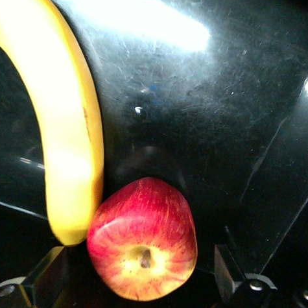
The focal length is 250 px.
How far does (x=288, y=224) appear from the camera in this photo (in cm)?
20.4

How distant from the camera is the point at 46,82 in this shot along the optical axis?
137 mm

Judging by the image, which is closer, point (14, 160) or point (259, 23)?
point (259, 23)

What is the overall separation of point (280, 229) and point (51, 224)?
0.18 meters

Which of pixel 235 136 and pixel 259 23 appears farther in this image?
pixel 235 136

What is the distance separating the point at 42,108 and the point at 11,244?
0.10m

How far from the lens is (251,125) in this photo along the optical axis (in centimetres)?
18.0

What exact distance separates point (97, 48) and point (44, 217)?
138 millimetres

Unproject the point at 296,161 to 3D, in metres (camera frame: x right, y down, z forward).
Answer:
(0.108, 0.005, 0.188)

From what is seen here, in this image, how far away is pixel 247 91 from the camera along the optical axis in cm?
17.3

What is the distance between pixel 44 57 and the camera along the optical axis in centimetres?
13.3

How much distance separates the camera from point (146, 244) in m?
0.14

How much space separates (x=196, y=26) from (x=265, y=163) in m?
0.11

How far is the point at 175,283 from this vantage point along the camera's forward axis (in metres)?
0.14

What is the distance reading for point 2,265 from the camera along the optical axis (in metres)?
0.16

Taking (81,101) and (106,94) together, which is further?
(106,94)

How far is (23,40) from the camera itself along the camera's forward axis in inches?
5.15

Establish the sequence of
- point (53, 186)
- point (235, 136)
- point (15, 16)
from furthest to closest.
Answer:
point (235, 136)
point (53, 186)
point (15, 16)

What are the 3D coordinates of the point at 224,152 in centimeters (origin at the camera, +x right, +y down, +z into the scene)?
(5.3, -0.1, 18.7)

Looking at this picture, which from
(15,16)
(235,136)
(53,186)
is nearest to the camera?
(15,16)

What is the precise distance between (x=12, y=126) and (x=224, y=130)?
0.15m

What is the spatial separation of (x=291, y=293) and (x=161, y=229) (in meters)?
0.07

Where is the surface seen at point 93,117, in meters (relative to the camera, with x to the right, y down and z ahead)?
(-0.036, -0.022, 0.152)
